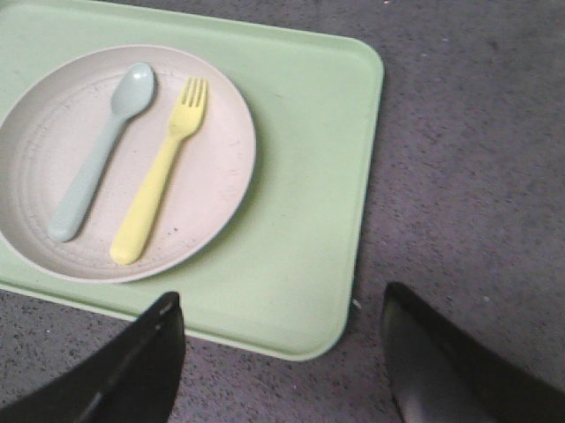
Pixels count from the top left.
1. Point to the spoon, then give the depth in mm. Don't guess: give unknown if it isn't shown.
(98, 151), 340 mm
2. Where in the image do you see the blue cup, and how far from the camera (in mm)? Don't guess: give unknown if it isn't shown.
unknown
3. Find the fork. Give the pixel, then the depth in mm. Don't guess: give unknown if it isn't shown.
(159, 185), 329 mm
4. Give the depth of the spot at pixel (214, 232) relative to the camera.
305 mm
